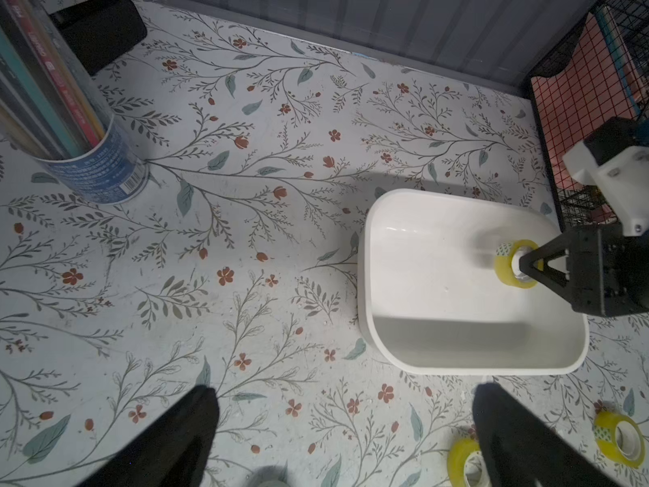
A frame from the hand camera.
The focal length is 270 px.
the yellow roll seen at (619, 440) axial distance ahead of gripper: 5 inches
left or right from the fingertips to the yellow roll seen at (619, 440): right
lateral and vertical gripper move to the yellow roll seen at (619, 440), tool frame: right by 13 inches / down by 10 inches
